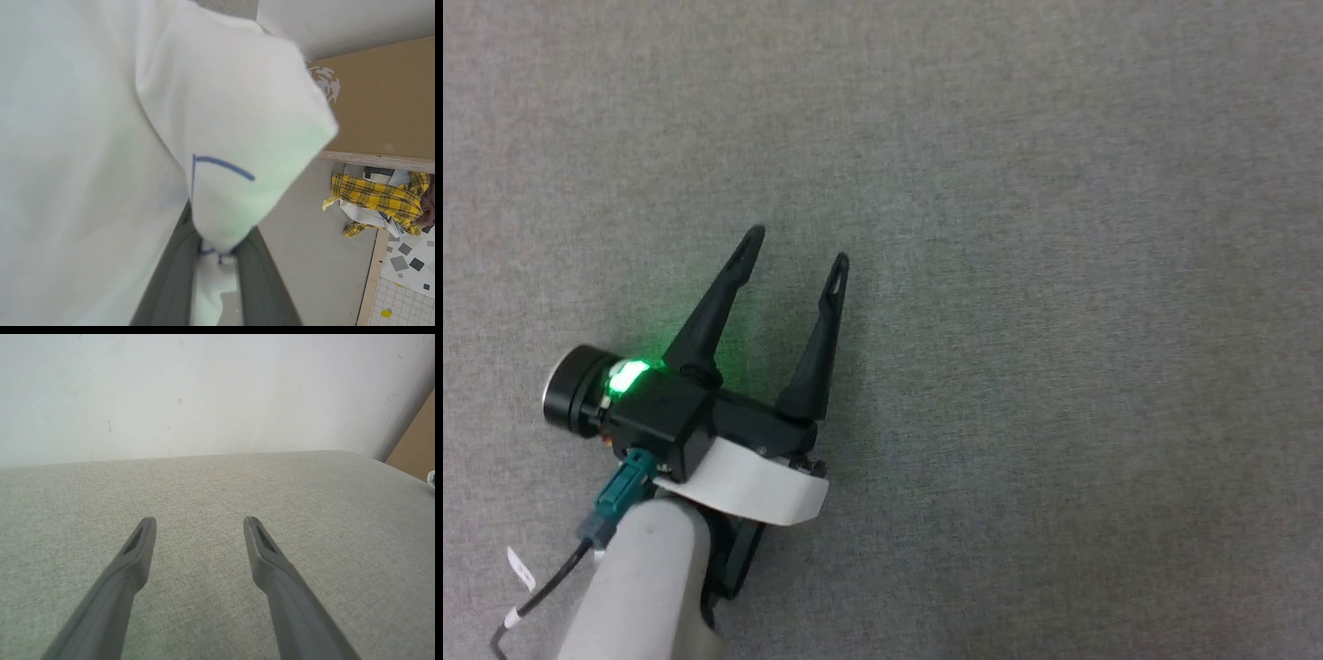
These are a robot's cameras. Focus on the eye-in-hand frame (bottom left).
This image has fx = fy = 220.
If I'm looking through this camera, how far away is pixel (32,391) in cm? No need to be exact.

27 centimetres

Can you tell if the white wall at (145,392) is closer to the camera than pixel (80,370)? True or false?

false

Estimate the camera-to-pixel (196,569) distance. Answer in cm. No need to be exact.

14 centimetres

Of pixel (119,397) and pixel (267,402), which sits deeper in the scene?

pixel (267,402)

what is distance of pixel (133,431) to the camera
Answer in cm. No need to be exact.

38 centimetres

